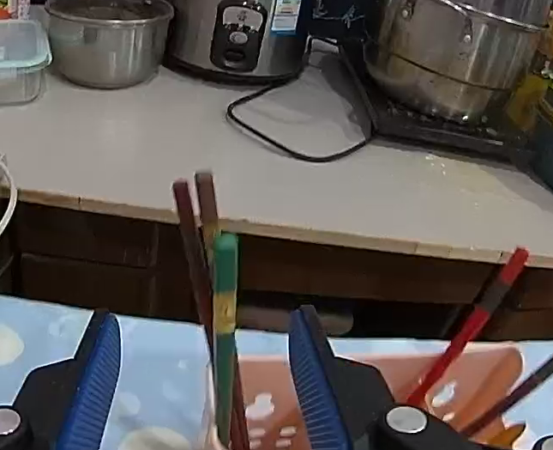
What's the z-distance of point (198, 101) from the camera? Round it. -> 73 centimetres
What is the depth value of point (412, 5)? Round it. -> 66 centimetres
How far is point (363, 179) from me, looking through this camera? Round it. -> 65 centimetres
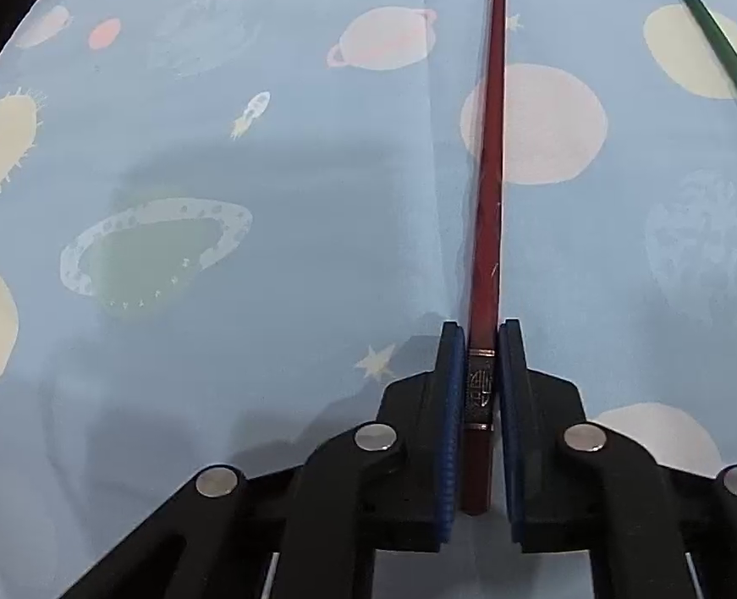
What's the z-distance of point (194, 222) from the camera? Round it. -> 16 centimetres
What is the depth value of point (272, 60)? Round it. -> 18 centimetres
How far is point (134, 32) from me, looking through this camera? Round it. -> 20 centimetres
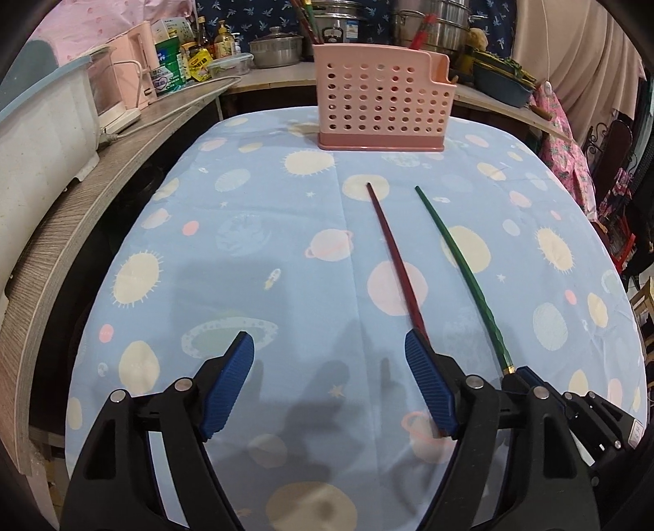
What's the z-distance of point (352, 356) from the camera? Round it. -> 16 centimetres
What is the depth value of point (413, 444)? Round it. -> 12 centimetres
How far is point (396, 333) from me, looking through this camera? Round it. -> 16 centimetres
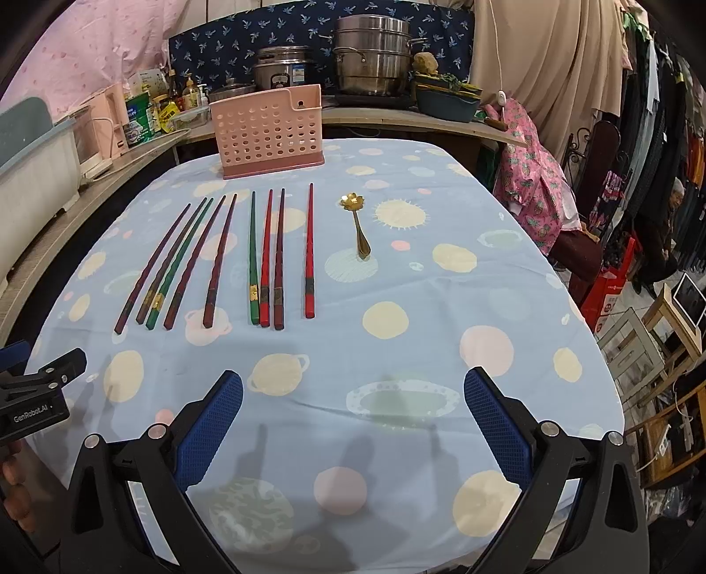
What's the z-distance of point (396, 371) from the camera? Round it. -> 18 centimetres
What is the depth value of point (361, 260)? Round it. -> 26 centimetres
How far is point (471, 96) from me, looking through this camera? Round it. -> 64 centimetres
